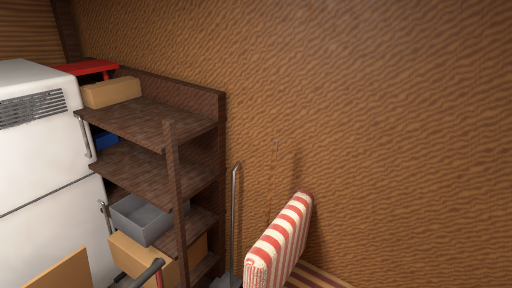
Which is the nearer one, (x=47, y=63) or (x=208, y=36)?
(x=208, y=36)

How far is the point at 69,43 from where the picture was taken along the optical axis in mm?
2286

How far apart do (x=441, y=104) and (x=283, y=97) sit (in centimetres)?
73.6

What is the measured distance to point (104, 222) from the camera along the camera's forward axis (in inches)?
85.87

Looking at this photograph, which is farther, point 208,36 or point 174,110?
point 174,110

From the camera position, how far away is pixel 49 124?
1.639 meters

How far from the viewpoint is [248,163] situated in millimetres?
1868

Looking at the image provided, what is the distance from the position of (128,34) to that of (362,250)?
7.080 ft

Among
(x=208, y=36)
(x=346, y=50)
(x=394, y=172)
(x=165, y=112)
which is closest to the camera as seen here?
(x=346, y=50)

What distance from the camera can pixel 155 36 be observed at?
187.5cm

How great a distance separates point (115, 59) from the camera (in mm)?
2206

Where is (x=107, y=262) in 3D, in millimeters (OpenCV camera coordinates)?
(-1255, 1001, 2326)

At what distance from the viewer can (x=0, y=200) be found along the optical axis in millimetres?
1539

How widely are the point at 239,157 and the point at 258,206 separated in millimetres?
389

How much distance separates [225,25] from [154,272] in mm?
1315

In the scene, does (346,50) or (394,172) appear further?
(394,172)

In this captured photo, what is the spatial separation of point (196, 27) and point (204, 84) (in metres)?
0.345

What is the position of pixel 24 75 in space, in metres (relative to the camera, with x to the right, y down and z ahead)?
(-1.356, -0.401, 1.613)

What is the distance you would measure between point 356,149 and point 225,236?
141.7 centimetres

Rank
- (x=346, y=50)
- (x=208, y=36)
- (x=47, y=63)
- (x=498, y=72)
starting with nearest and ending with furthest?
(x=498, y=72) → (x=346, y=50) → (x=208, y=36) → (x=47, y=63)

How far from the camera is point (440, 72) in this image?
43.75 inches

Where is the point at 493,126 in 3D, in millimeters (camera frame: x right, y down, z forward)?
(938, -69, 1087)

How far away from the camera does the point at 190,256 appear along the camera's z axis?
83.02 inches
